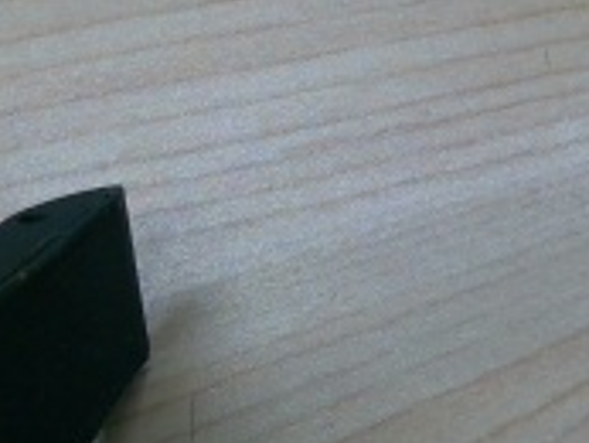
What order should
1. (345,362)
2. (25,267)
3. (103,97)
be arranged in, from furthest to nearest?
(103,97) > (345,362) > (25,267)

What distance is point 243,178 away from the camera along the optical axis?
0.11 meters

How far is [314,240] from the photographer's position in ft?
0.33

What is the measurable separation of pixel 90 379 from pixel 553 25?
8.2 cm

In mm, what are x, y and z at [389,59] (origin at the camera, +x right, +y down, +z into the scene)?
(15, -25, 112)

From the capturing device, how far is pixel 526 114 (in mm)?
105

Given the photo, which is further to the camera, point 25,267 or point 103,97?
point 103,97

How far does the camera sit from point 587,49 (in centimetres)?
10.8

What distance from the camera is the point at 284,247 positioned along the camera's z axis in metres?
0.10

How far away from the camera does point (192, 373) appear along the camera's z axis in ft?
0.32

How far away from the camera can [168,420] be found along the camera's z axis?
95mm

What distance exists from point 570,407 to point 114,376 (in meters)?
0.05

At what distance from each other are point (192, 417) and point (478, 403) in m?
0.04

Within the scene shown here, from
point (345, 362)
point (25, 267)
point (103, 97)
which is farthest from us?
point (103, 97)

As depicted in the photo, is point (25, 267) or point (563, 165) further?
point (563, 165)

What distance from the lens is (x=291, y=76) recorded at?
11.4 centimetres

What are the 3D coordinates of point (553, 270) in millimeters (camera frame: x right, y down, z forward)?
(34, 7, 94)

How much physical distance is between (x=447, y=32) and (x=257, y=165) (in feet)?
0.12

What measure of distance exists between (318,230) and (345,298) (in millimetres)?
11

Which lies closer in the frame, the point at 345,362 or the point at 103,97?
the point at 345,362

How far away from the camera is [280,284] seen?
10.0 centimetres

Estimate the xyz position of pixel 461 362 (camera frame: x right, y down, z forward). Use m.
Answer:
(0.021, 0.018, 0.092)

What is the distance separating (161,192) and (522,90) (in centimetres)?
5.4
